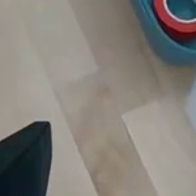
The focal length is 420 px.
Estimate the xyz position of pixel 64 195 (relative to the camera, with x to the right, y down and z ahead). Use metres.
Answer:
(-0.028, 0.083, 0.376)

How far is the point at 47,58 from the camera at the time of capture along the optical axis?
0.40 metres

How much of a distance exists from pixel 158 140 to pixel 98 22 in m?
0.13

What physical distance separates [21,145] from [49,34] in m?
0.33

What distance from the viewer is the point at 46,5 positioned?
41.7cm

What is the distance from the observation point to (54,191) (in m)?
0.38

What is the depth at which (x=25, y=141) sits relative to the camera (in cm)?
9.4

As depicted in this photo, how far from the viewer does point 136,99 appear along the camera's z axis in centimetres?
39.8

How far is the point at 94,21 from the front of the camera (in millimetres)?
415

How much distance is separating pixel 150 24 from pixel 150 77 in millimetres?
68

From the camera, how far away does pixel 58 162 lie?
1.254 ft

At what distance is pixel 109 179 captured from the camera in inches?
14.98

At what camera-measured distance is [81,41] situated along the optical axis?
0.41 metres

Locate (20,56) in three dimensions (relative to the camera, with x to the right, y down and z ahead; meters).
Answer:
(-0.072, -0.039, 0.404)

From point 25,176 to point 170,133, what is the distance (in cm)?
31.4

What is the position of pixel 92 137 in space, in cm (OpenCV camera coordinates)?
(-0.4, 3.5, 38.8)
